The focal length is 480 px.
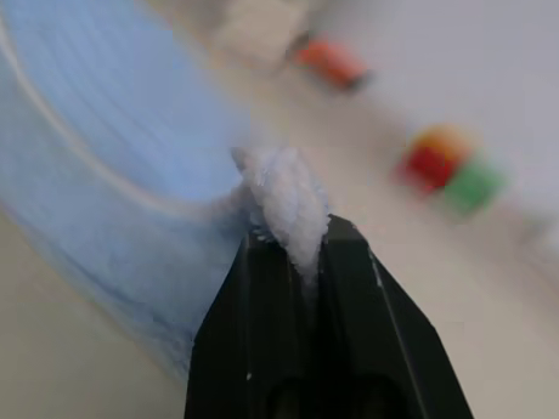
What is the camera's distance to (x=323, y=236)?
76 mm

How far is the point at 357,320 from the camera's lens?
65 mm

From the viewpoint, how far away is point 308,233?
7.4cm

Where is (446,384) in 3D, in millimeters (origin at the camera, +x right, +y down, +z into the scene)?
(21, 22, 62)

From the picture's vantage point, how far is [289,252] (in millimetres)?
73

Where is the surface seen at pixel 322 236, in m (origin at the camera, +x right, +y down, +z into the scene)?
(0.007, 0.004, 0.076)

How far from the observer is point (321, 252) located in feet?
0.24

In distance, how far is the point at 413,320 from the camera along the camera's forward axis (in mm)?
67

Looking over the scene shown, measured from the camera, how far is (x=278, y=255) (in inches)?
2.86

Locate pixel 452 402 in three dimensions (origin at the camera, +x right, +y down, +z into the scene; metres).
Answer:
(0.021, 0.024, 0.061)

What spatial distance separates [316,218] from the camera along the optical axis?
7.8 centimetres

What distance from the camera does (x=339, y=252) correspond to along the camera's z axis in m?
0.07
